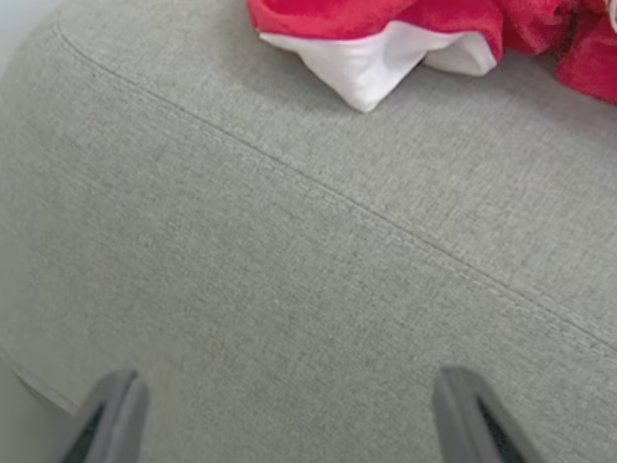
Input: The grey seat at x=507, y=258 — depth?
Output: Approx. 0.307 meters.
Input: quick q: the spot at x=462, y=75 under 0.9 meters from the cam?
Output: Yes.
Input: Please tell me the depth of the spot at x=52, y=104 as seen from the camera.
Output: Approx. 0.369 meters.
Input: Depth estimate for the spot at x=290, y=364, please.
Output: Approx. 0.329 meters.
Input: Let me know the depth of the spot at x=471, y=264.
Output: Approx. 0.307 meters.
